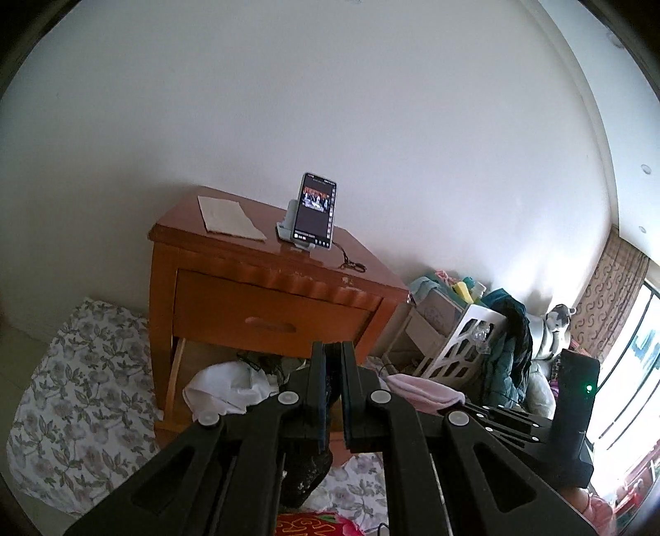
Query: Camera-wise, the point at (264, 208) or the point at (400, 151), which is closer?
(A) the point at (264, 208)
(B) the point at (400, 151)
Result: (A)
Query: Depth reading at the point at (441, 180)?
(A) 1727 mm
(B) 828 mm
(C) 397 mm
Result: (B)
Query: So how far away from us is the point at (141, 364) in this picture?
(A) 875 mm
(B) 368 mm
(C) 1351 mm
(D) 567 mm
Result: (D)
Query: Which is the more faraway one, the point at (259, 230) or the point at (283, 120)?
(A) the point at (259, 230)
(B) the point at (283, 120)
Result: (B)
